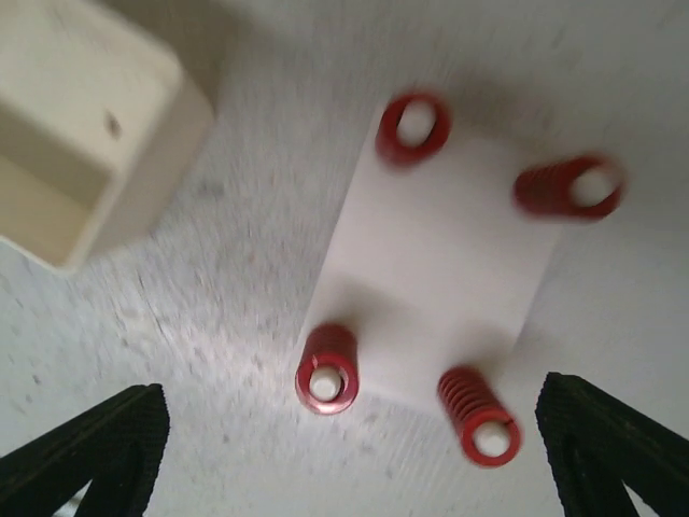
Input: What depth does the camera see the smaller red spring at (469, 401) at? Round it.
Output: 20 centimetres
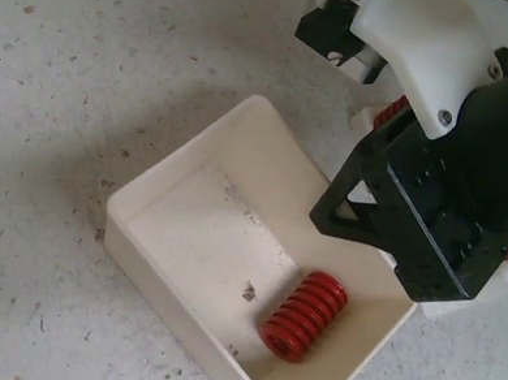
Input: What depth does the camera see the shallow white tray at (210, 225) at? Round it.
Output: 33 centimetres
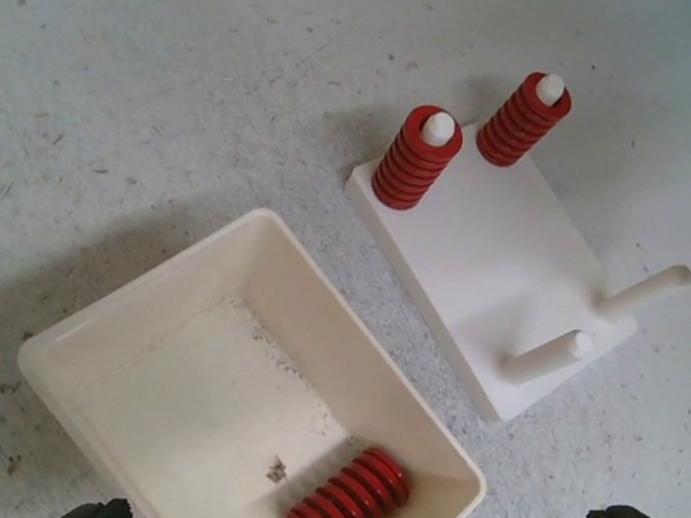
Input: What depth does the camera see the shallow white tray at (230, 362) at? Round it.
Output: 29 centimetres
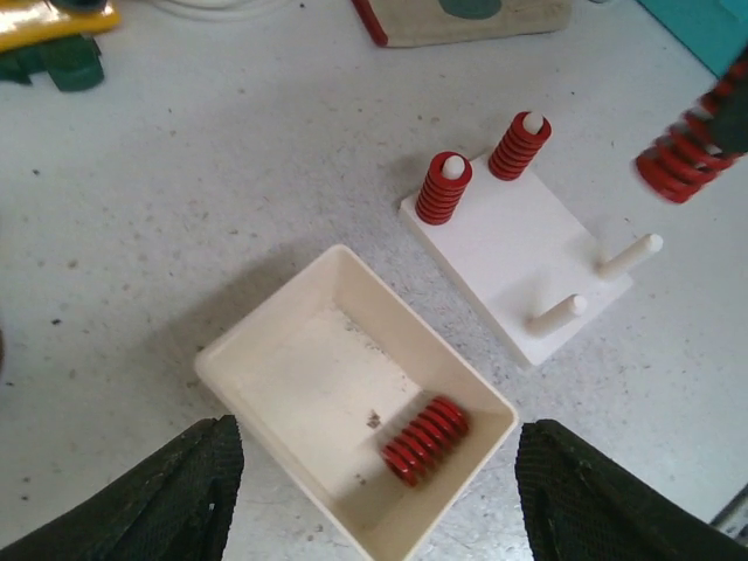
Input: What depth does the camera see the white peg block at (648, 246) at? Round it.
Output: 31 centimetres
